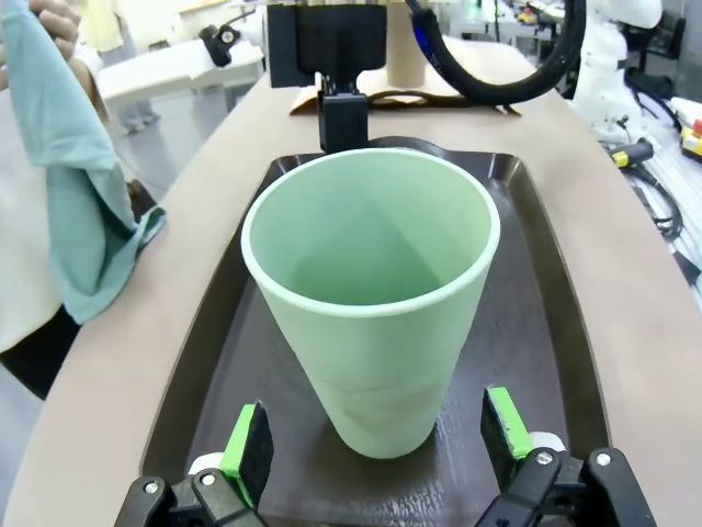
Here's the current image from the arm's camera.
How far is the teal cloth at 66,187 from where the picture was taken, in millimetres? Approximately 311 millimetres.
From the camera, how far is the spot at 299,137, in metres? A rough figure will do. Approximately 0.54 metres.
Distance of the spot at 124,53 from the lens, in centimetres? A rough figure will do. Approximately 261 centimetres.
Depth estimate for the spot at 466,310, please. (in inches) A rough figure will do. Approximately 5 inches.
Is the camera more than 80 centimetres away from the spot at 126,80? Yes.
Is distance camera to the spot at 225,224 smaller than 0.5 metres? Yes.
